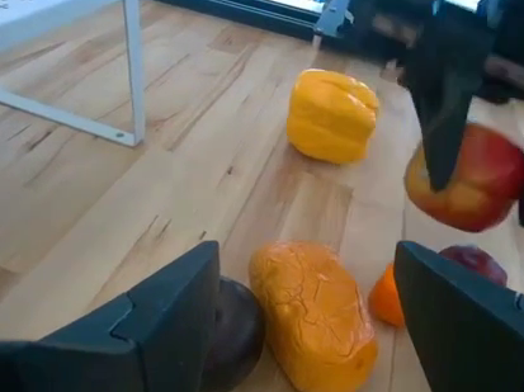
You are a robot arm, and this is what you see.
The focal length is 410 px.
(1) Someone named the side of the red fruit at (470,255) that the yellow pepper at (334,103) is on and got it wrong. Which side did they name, left or right?
A. right B. left
Solution: A. right
(2) Seen from behind a backlit sign showing this photo, does the red fruit at (470,255) appear to the left or right of the yellow pepper at (334,103)?
A. right B. left
Solution: B. left
(3) If the screen darkens row by row starting at the bottom, which of the red fruit at (470,255) or the yellow pepper at (334,103) goes dark first?
A. the red fruit B. the yellow pepper
Solution: A. the red fruit
